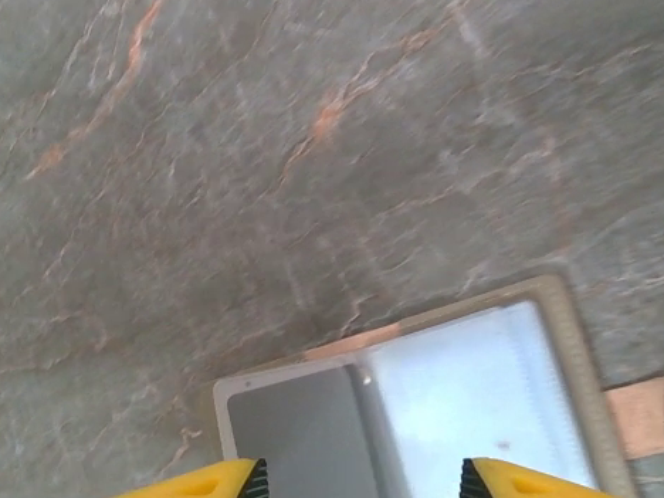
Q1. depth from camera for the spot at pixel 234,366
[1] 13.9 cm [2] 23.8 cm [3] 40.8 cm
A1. 2

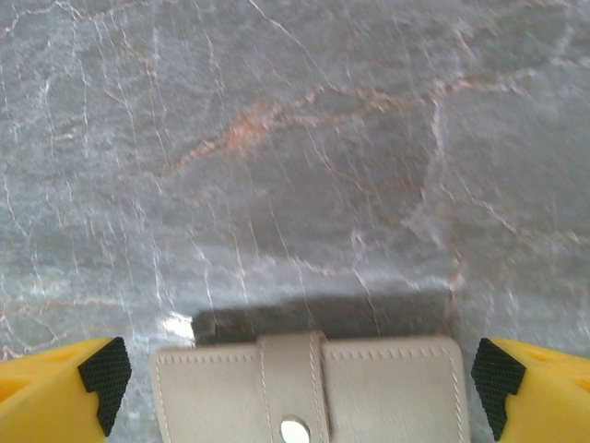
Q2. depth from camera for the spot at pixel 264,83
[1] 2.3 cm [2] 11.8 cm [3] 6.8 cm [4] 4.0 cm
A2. 2

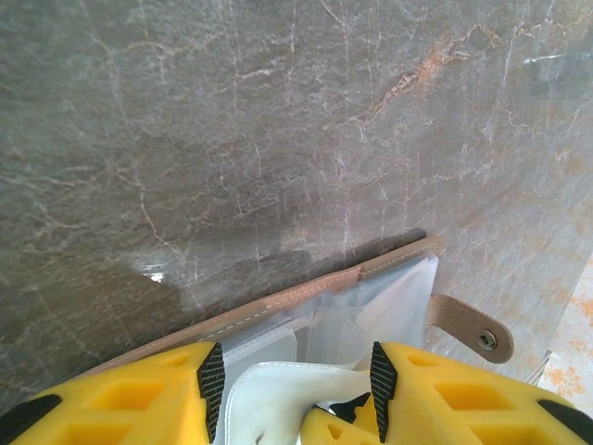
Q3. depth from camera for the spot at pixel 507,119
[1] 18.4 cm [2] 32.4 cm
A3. 1

